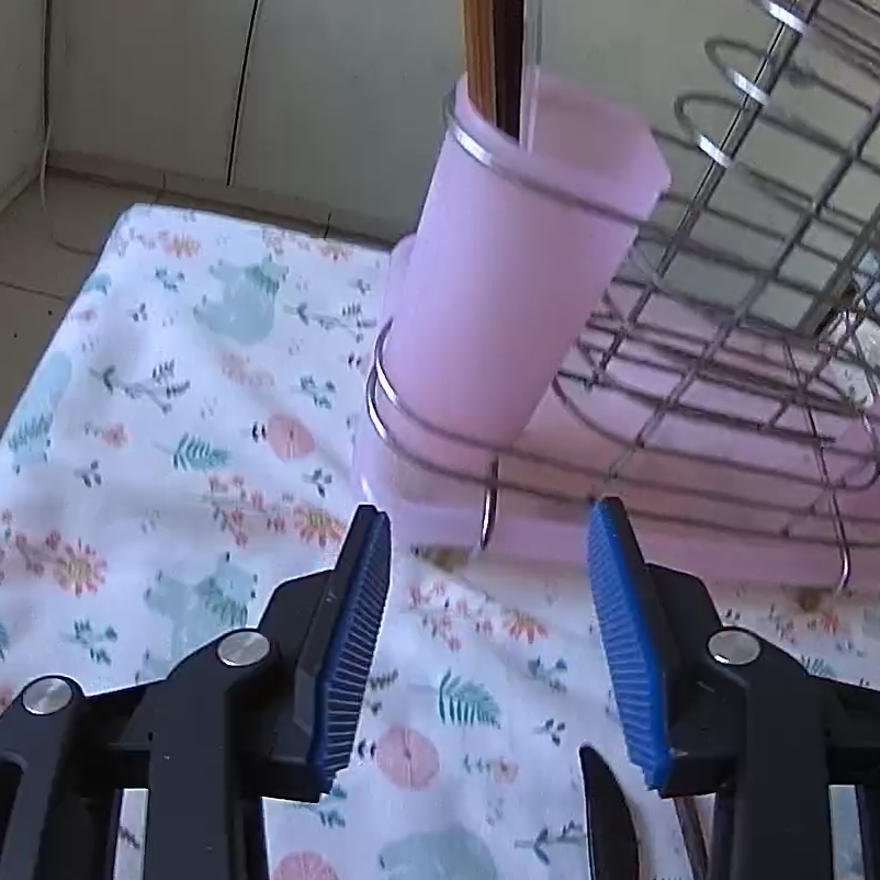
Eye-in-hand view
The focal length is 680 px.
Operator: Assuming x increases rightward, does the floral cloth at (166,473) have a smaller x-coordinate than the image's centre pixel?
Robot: yes
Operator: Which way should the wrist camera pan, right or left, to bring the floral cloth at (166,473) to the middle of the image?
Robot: left
